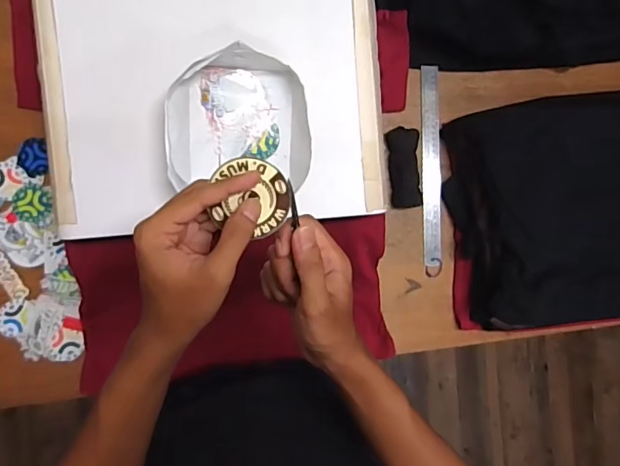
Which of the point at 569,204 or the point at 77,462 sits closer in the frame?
the point at 77,462

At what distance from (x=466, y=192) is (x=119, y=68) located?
20.76 inches

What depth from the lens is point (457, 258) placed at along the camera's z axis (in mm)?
778

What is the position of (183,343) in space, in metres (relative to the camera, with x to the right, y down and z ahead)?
(-0.097, 0.084, 0.359)

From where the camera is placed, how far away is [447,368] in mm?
1597

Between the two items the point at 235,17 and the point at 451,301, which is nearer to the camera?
the point at 235,17

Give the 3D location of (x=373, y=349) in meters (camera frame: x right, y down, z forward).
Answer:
(0.102, 0.185, 0.746)

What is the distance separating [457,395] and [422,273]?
102.4 cm

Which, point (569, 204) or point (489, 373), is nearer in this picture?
point (569, 204)

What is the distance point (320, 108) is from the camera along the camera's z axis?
0.59 meters

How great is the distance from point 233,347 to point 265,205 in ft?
1.46

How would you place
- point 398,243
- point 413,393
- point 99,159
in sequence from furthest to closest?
1. point 413,393
2. point 398,243
3. point 99,159

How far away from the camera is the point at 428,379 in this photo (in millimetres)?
1587

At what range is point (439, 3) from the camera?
26.18 inches

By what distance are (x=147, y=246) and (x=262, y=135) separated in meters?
0.27

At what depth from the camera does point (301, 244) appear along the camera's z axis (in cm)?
36.5

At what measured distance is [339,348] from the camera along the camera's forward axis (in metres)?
0.39

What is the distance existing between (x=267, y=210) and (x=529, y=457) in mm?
1724

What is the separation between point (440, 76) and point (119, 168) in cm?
52.4

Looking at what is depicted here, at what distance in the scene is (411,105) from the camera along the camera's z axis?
762 mm

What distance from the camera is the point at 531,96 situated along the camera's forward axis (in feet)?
2.58

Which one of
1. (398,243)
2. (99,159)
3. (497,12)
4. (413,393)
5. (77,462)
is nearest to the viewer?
(77,462)

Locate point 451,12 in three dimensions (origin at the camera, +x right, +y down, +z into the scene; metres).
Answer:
(0.202, -0.314, 0.668)
